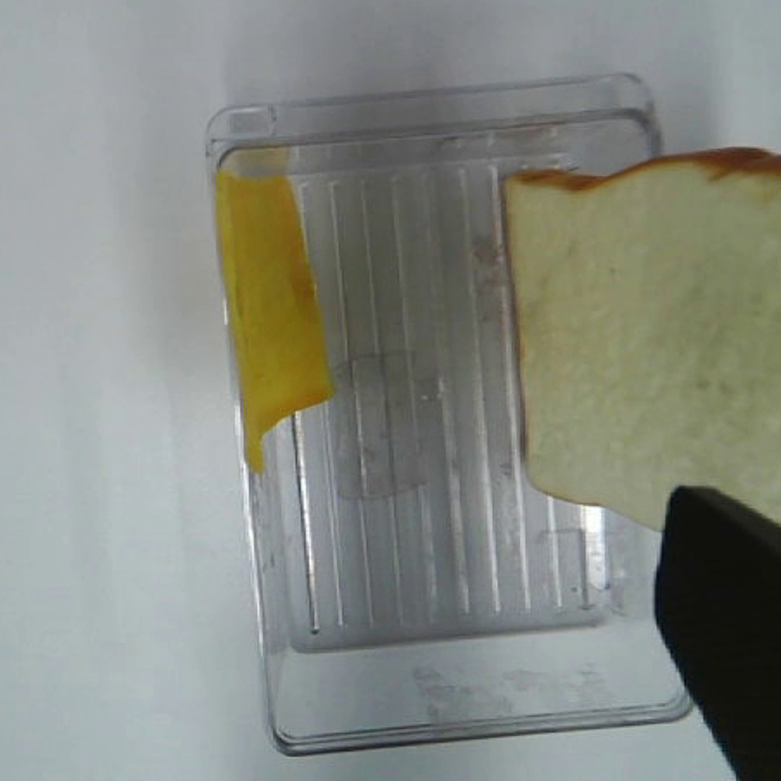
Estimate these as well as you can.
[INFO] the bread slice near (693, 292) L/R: Right
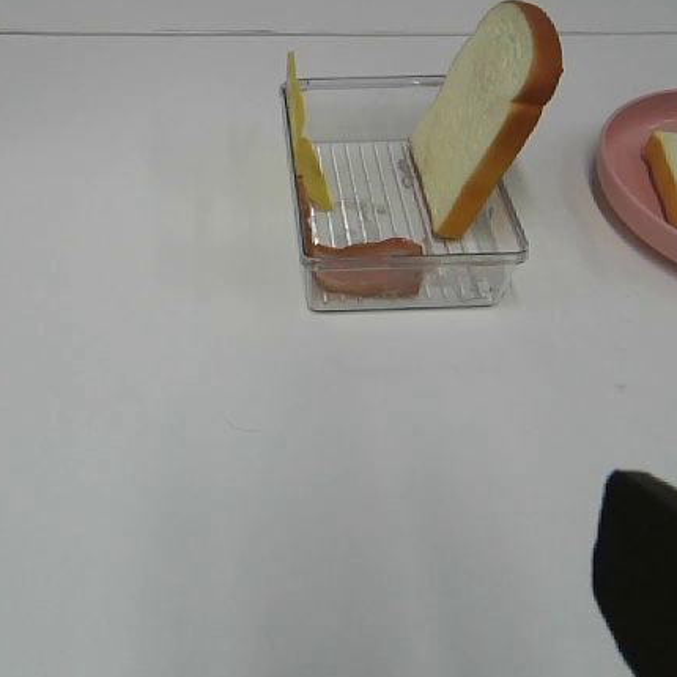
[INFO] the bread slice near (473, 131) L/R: Right
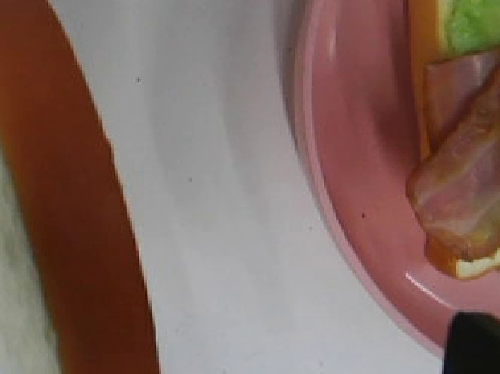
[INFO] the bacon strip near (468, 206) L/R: Right
